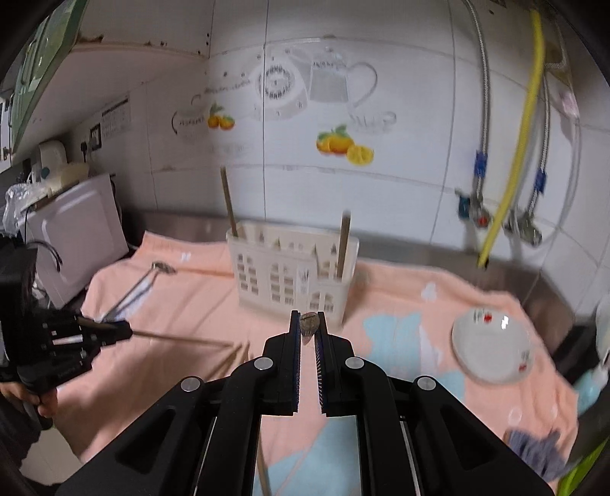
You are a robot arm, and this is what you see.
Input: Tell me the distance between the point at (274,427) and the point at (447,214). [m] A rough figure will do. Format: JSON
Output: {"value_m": 0.43}
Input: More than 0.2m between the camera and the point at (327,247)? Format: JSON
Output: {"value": true}
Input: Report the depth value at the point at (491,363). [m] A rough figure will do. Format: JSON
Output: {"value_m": 0.27}
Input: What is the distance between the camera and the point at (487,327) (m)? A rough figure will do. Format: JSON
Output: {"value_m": 0.34}
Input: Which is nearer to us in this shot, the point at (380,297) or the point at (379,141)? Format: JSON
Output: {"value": "point at (379,141)"}
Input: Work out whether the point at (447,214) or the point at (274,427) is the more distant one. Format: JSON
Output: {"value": "point at (447,214)"}
